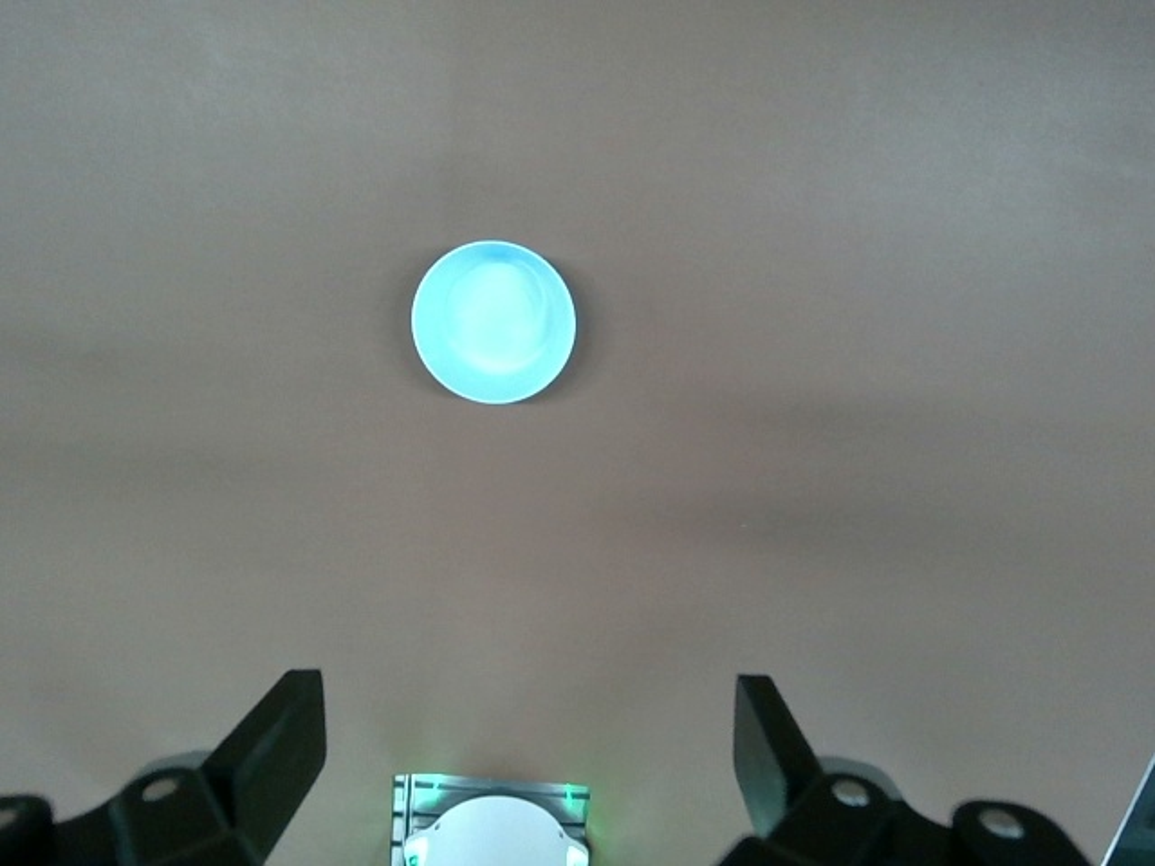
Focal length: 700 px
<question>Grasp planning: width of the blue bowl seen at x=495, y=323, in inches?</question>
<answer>Around 4.9 in.</answer>
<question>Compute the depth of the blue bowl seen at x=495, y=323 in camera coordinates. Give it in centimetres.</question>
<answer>Around 55.4 cm.</answer>
